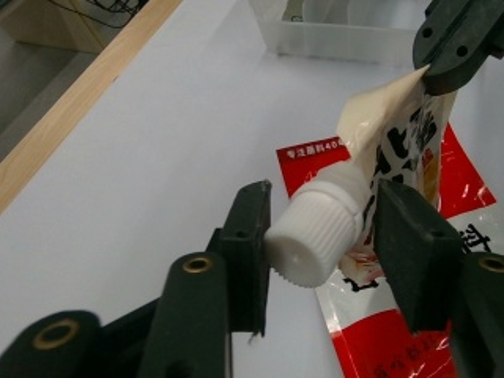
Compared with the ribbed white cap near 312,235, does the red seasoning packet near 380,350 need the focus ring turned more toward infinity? yes
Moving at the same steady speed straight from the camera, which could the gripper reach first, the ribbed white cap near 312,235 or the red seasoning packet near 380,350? the ribbed white cap
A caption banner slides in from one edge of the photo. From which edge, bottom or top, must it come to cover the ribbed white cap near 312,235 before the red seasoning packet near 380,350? top
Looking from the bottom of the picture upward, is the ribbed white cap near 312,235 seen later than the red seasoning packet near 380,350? yes
